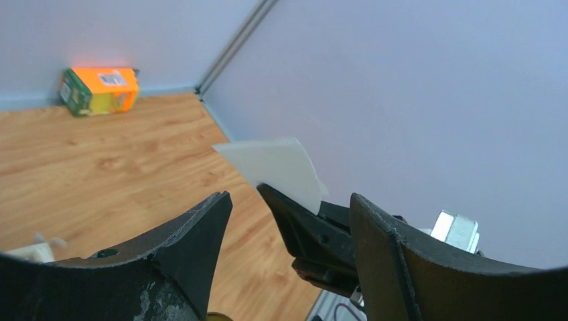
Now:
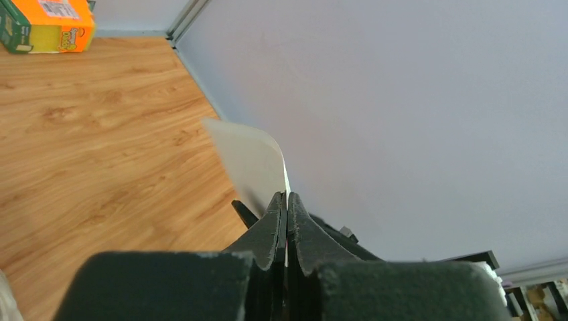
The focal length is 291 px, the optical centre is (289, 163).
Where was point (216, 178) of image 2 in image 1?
[240, 214]
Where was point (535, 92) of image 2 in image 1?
[534, 119]
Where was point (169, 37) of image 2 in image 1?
[197, 92]
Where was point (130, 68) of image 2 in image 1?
[165, 121]
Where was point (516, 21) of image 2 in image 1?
[504, 58]
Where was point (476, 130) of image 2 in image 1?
[483, 158]
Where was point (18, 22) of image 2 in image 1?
[83, 92]
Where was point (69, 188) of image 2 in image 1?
[116, 226]
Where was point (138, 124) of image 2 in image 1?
[172, 169]
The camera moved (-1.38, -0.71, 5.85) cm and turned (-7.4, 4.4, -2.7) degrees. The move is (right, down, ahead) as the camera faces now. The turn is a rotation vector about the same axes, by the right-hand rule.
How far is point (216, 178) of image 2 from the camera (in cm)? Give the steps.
In image 1: (240, 214)
Lens distortion: small
With the camera's turn undone = (240, 214) rotated by (7.4, -4.4, 2.7) degrees = (216, 174)
Disparity in y = 174 - 178 = -4 px, too small to triangulate
Estimated depth ≈ 70.2 cm
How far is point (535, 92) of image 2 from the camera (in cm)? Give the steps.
In image 1: (534, 119)
Lens distortion: small
With the camera's turn undone = (534, 119) rotated by (7.4, -4.4, 2.7) degrees = (506, 94)
Disparity in x = 506 - 535 = -29 px
Pixels from centre = 506 - 289 = 217 px
Depth = (focal length × move right - pixels from centre × move ahead) / disparity = (291 × (-1.38) - 217 × 5.85) / (-29) = (-401.58 - 1269.45) / (-29) = -1671.03 / (-29) = 57.6 cm
